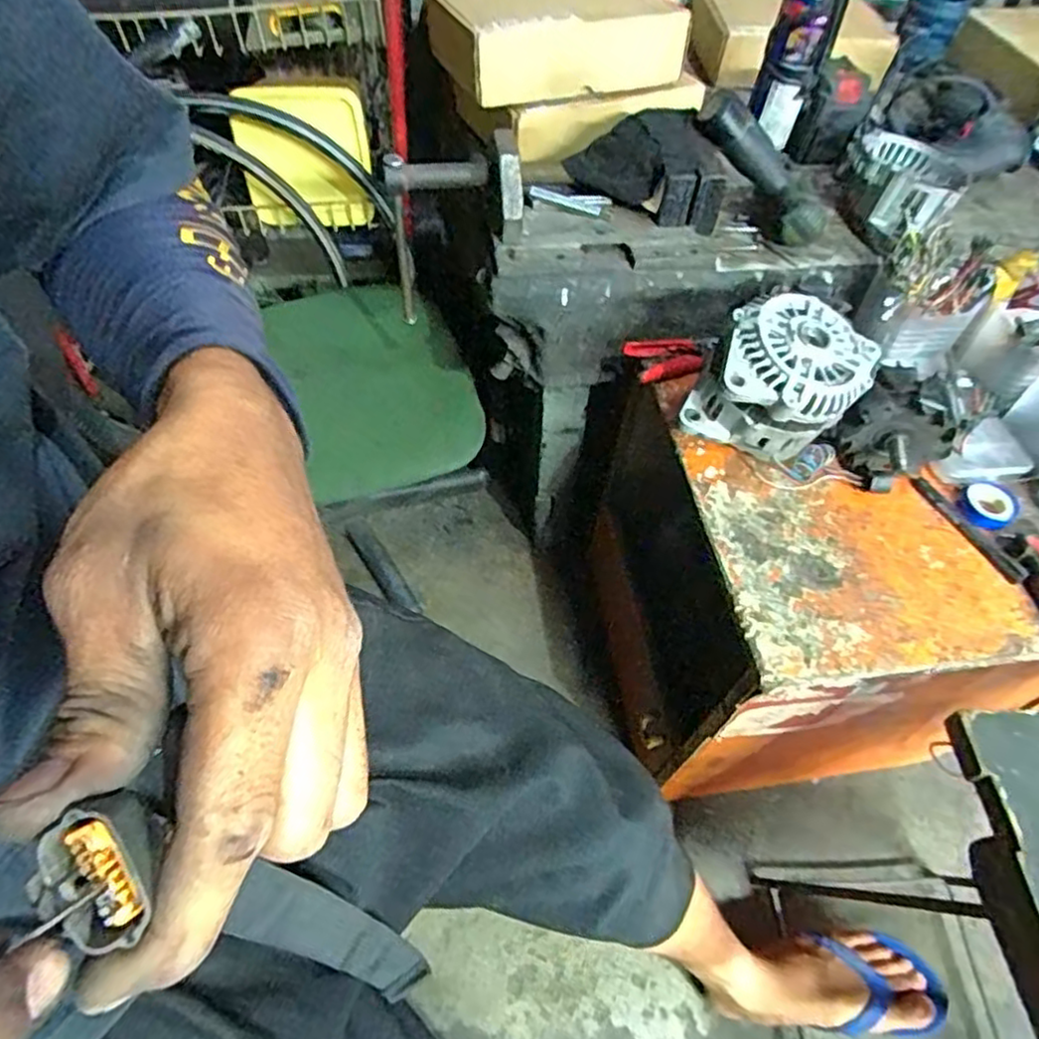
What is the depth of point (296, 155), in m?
0.99
